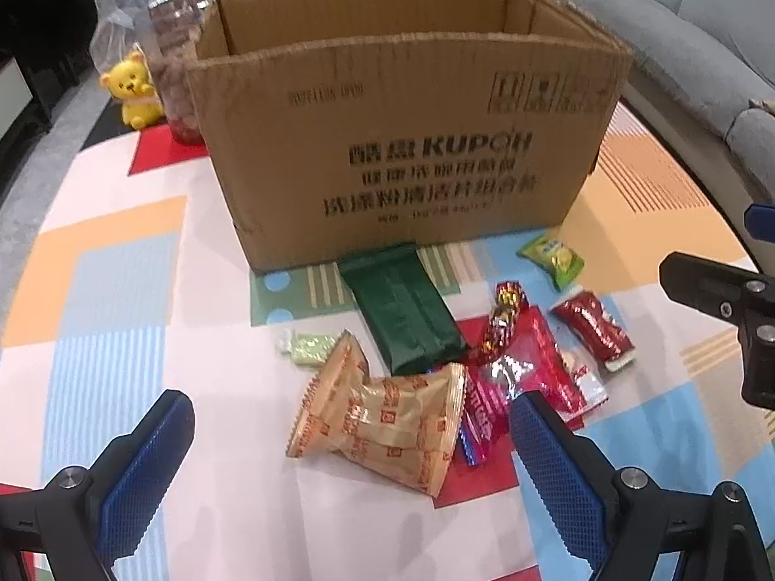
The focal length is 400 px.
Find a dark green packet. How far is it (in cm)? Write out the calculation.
Location: (416, 334)
Opposite edges: (368, 325), (437, 290)
Size in the image = sqrt((437 - 368)^2 + (325 - 290)^2) = 77 px
Physical size: about 4.6 cm
Distance from the camera = focal length * physical size / size in the image = 400 * 4.6 / 77 = 23.9 cm
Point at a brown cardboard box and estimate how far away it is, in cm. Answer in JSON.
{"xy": [365, 112], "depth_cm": 17.0}
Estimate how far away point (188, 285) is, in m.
0.261
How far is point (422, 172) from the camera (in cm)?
20.7
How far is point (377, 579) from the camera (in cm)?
15.6
